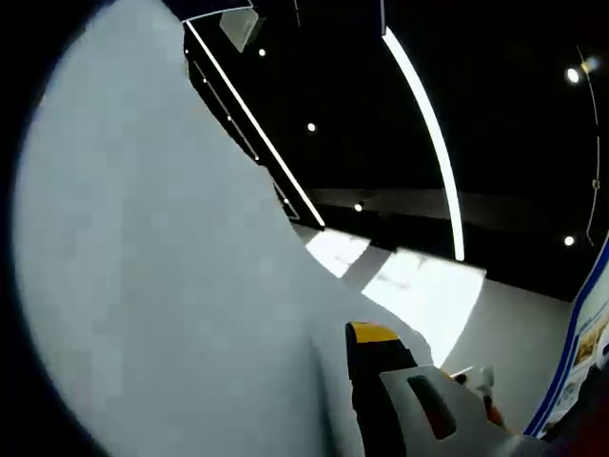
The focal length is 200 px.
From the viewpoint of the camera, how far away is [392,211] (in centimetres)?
308.0

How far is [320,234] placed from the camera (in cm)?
521.8

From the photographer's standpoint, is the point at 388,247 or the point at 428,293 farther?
the point at 388,247

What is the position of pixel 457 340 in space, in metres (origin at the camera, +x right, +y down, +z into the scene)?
(1.559, 1.291, 1.675)

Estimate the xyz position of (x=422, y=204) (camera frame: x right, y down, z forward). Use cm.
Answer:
(138.5, -34.3, 252.6)

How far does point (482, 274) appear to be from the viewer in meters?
2.113

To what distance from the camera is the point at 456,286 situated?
2.261 meters

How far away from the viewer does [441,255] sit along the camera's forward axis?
111.65 inches

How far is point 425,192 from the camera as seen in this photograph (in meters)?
2.350

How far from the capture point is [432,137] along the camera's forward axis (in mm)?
1461

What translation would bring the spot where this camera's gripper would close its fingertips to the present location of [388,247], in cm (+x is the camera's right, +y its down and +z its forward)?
(124.1, 28.8, 350.9)

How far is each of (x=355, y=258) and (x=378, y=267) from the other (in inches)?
23.40

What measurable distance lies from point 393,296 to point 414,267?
0.619m

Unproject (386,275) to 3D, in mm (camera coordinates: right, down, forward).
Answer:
(1047, 762, 3117)

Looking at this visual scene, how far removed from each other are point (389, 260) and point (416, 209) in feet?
3.544

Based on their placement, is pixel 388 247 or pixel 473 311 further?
pixel 388 247

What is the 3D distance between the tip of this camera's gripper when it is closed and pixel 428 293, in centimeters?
288.1

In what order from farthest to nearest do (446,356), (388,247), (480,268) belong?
1. (388,247)
2. (480,268)
3. (446,356)

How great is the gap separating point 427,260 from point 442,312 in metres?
1.012

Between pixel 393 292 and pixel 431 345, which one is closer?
pixel 431 345

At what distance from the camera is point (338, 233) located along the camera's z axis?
4829 mm

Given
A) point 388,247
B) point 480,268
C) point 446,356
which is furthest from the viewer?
point 388,247

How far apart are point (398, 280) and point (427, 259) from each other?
2.000 feet

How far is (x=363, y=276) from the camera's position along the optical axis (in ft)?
11.007

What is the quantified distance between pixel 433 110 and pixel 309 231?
4.636m
